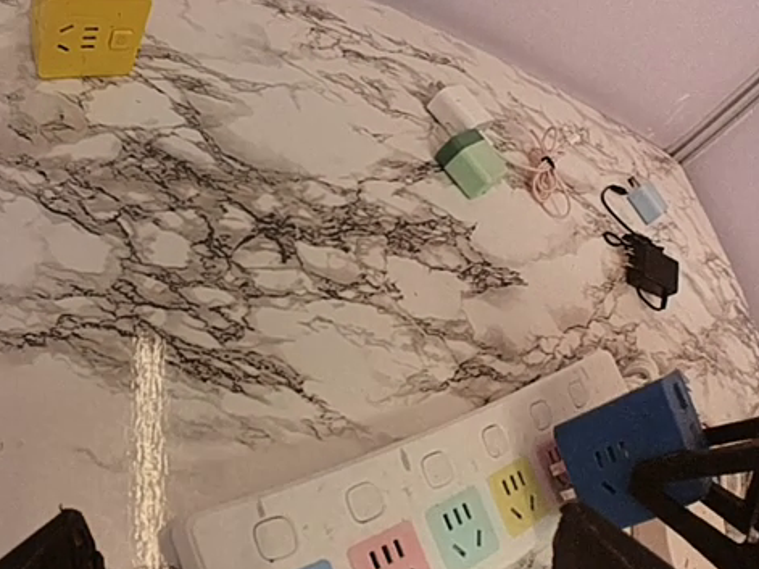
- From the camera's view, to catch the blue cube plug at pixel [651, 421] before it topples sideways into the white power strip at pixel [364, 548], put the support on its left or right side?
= left
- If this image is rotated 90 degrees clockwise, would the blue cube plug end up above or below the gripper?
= below
